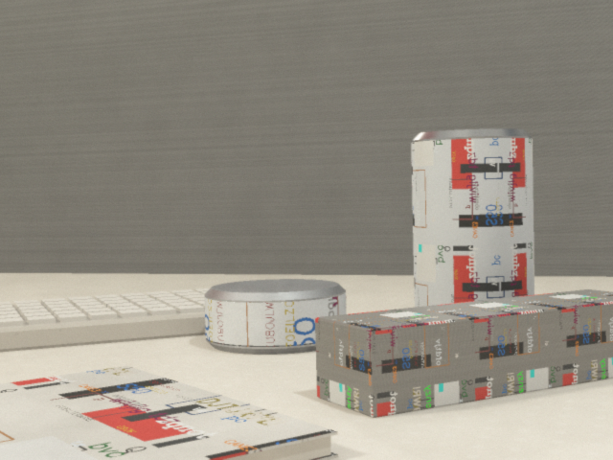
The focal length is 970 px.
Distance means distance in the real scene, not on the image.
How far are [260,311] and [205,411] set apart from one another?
0.560ft

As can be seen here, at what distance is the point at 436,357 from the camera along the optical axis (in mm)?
408

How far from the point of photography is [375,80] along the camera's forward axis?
0.981 m

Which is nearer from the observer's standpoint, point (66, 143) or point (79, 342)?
point (79, 342)

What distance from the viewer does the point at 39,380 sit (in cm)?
44.3

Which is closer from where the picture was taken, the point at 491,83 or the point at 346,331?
the point at 346,331

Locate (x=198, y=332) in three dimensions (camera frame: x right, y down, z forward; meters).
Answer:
(-0.069, 0.065, 0.622)

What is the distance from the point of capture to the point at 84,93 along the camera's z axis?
1.090 metres

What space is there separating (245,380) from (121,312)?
0.544ft

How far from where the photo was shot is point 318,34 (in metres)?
0.998

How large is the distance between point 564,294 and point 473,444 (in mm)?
161

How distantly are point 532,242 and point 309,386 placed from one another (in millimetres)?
154

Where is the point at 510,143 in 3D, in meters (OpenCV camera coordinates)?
(0.107, -0.046, 0.509)

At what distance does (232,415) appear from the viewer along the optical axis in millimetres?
367

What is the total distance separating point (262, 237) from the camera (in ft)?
3.380

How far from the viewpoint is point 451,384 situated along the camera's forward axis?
41.2 centimetres
